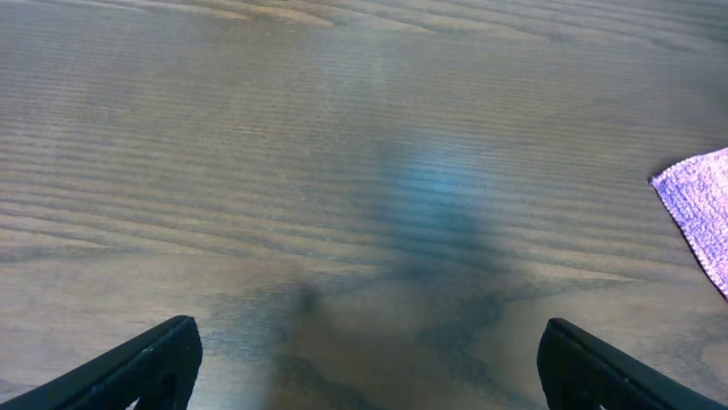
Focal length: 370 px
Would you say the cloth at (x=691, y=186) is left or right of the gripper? right
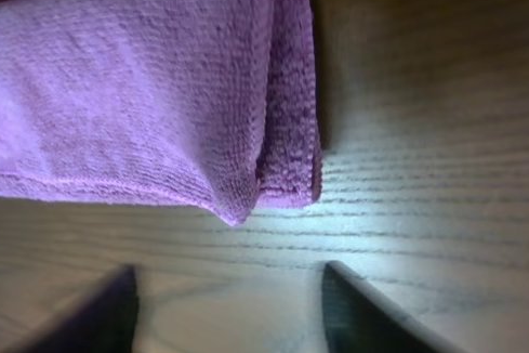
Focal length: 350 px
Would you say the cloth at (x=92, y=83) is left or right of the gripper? left
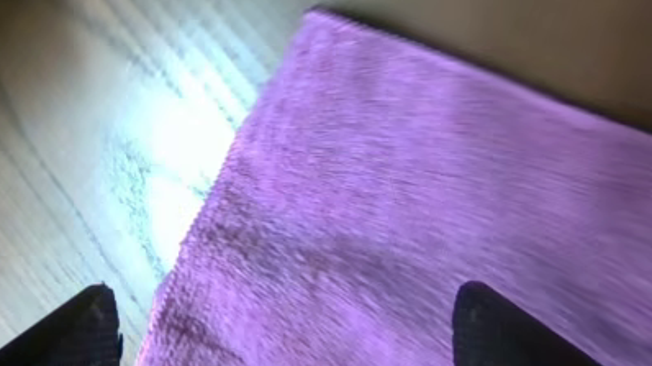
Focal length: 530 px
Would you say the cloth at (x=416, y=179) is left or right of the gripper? right
